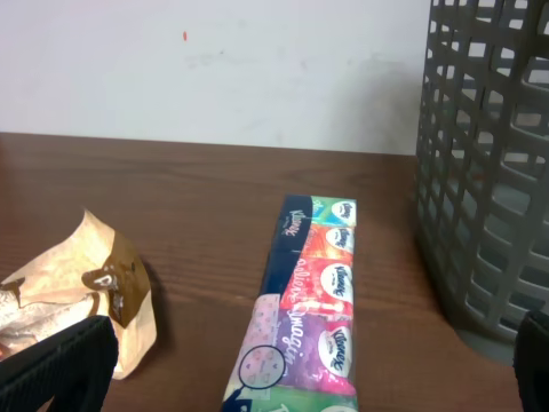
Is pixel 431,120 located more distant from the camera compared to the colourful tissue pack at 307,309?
yes
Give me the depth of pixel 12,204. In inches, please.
18.6in
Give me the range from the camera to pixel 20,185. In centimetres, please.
51.2cm
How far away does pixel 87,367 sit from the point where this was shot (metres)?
0.084m
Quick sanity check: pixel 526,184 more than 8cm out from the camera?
yes
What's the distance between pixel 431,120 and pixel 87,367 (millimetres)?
327mm
